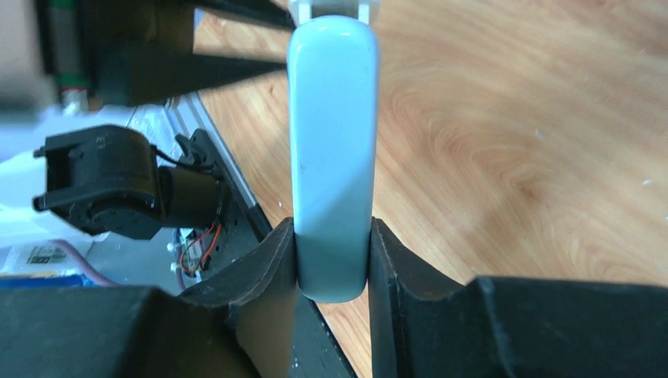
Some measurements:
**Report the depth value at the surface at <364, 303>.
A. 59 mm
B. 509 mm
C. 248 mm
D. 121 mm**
C

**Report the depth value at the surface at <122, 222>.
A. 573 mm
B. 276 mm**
B

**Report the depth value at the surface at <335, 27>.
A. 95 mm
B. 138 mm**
A

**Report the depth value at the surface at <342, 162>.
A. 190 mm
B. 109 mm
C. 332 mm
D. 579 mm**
B

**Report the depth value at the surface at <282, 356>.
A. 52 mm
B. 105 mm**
B

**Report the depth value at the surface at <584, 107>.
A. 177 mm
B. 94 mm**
A

